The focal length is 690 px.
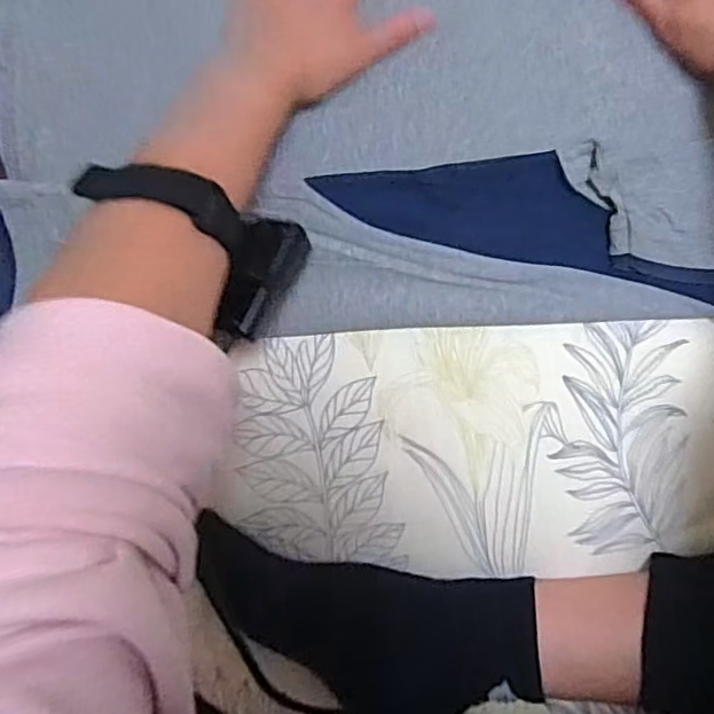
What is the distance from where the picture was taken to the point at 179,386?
0.285 m

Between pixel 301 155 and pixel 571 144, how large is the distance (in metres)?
0.176

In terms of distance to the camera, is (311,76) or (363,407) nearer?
(311,76)

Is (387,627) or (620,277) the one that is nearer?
(620,277)

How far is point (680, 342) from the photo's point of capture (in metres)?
0.433

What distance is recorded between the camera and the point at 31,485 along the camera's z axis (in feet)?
0.800

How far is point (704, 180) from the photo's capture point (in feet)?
1.351

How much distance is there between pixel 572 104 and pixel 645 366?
18.1cm

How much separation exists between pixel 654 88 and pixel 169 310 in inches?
13.24

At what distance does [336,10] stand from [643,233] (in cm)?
24.7

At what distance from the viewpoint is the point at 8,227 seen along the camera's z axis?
47.4 centimetres

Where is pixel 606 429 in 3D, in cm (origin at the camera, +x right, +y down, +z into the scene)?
(16.7, 4.8, 44.5)

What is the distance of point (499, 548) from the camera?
18.87 inches

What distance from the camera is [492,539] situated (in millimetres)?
478

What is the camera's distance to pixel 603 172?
16.27 inches

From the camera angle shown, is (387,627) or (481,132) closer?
(481,132)

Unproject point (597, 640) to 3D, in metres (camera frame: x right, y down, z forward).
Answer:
(0.157, 0.180, 0.446)

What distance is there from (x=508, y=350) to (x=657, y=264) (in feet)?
0.368

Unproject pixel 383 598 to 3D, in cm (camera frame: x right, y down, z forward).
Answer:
(2.3, 16.4, 50.4)

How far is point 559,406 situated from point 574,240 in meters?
0.110

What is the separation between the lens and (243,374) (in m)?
0.466
